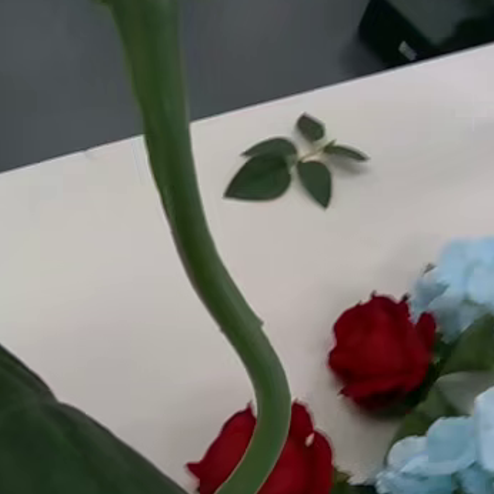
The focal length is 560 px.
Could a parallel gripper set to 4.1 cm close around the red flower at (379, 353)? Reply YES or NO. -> NO
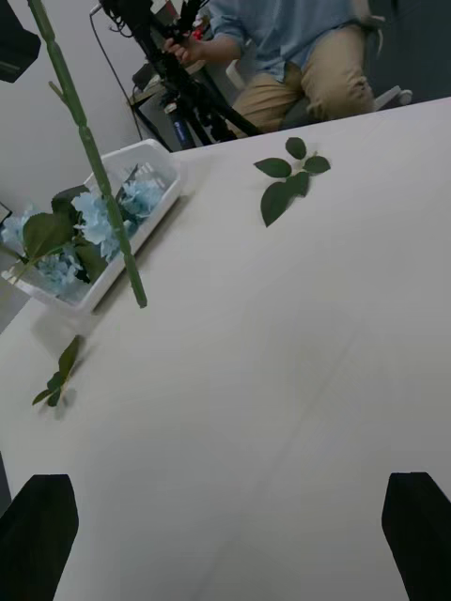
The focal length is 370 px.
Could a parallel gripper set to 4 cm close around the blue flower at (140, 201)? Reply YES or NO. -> NO
